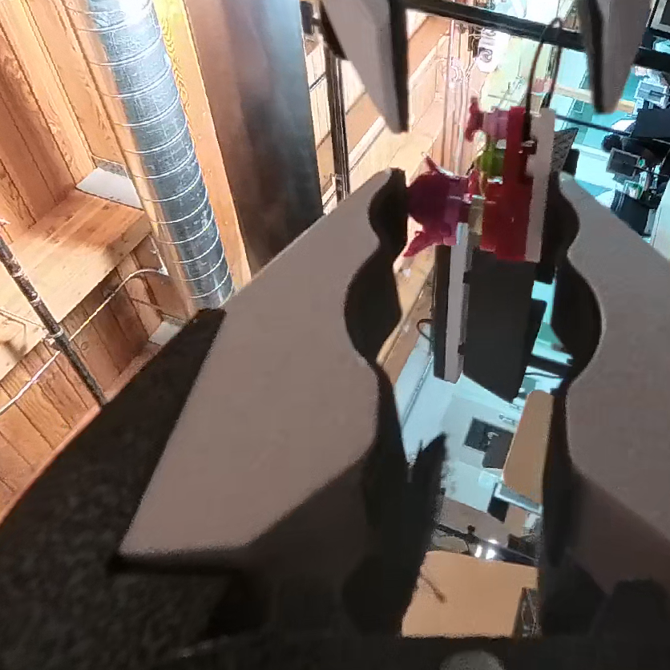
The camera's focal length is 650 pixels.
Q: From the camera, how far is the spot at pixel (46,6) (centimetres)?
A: It's 267.1 centimetres away.
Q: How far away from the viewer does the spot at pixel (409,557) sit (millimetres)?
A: The spot at pixel (409,557) sits about 314 millimetres away.
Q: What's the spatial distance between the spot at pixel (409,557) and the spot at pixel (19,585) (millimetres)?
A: That's roughly 263 millimetres.
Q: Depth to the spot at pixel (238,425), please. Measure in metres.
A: 0.082 metres.
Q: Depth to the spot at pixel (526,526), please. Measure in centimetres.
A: Estimated at 414.7 centimetres.
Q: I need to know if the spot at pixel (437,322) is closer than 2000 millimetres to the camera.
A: Yes
